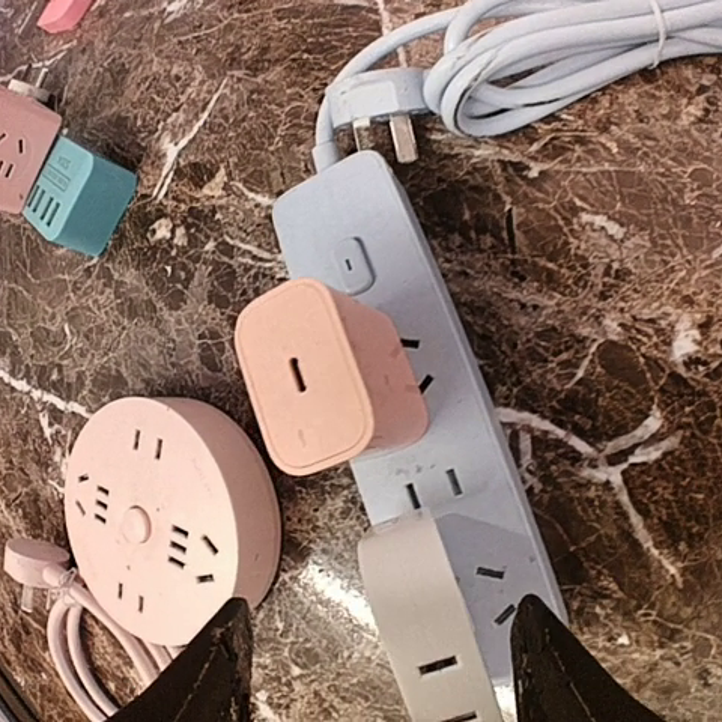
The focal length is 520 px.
Q: In the camera view, which side of the pink plug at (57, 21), left or right, faces away from the gripper?
1: right
2: left
A: 2
Q: Suppose a light puff of air blows the round pink socket slightly toward the camera's left. Do the round pink socket and the pink plug end up further apart or closer together?
1: further apart
2: closer together
A: 2
Q: To close the sideways distance to the round pink socket, should the arm shift right or left as seen by the wrist camera?
1: right
2: left
A: 2
Q: A list sorted from nearest to farthest from the camera puts the round pink socket before the pink plug. Is that order correct or wrong?
1: wrong
2: correct
A: 2
Q: Should the photographer's focus distance for the round pink socket be set nearer or farther compared with that for the pink plug?
1: farther
2: nearer
A: 2
